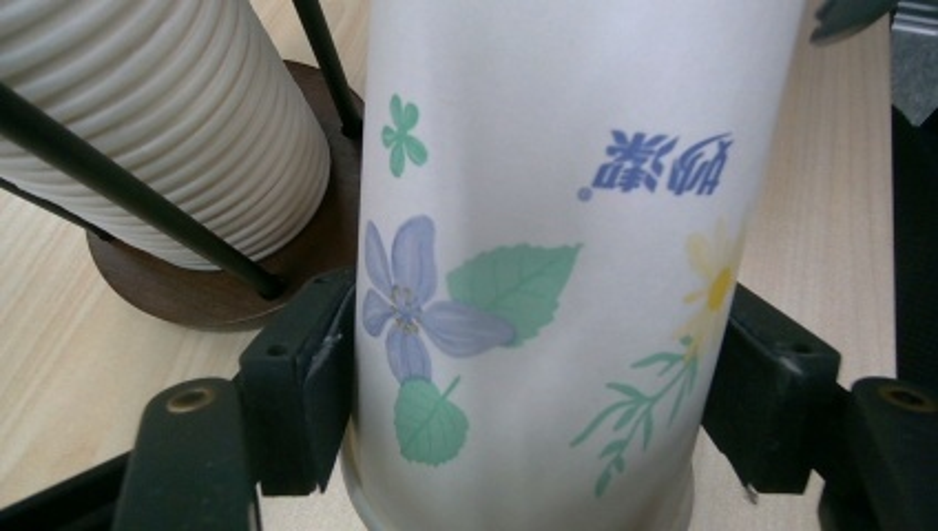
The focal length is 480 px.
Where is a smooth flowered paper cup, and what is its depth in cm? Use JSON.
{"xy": [532, 255], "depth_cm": 4.8}
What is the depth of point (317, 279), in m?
0.084
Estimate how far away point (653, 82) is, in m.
0.042
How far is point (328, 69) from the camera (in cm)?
14.4
